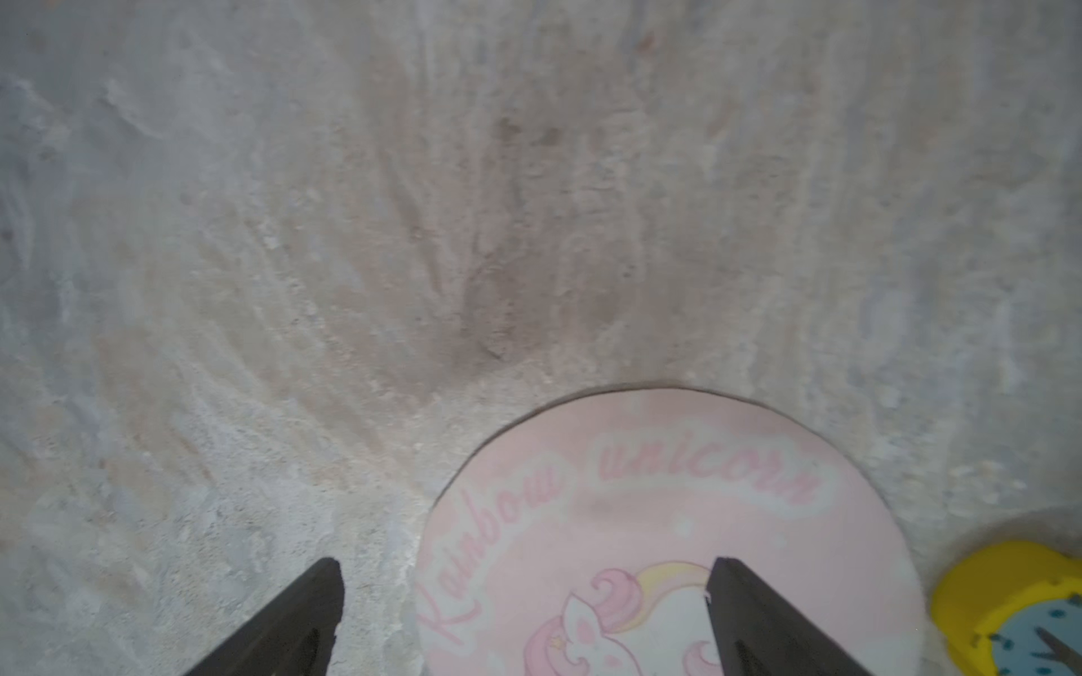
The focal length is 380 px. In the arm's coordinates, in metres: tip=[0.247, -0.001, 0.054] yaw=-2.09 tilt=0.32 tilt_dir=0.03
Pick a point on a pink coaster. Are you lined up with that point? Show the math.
Pink coaster: at (580, 529)
Going straight down, the gripper lands at: (548, 482)
Error right in the picture ~ 0.012 m
Error up in the picture ~ -0.016 m
Picture right, in the arm's axes = (cos(yaw), sin(yaw)) = (cos(-2.09), sin(-2.09)) = (-0.496, -0.868)
Picture up, in the arm's axes = (-sin(yaw), cos(yaw)) = (0.868, -0.496)
Move = error right * picture right + error up * picture up = 0.012 * (-0.496, -0.868) + (-0.016) * (0.868, -0.496) = (-0.020, -0.002) m
New position = tip + move = (0.247, -0.001) + (-0.020, -0.002) = (0.227, -0.003) m
Distance to move = sqrt((-0.020)**2 + (-0.002)**2) = 0.02010 m
Lined up (within 0.02 m)? 0.02010 >= 0.02, so no
